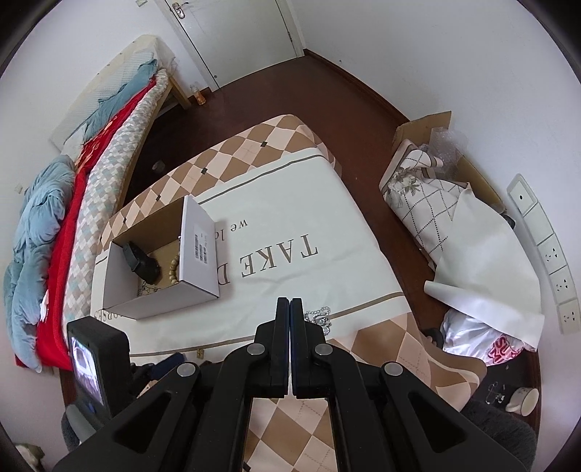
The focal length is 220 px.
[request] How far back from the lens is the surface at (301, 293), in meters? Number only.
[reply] 0.242
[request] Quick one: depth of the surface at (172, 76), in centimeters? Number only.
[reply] 130.0
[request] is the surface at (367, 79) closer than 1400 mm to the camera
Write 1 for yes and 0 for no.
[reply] 1
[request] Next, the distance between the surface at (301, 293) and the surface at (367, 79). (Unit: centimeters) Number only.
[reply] 124.7
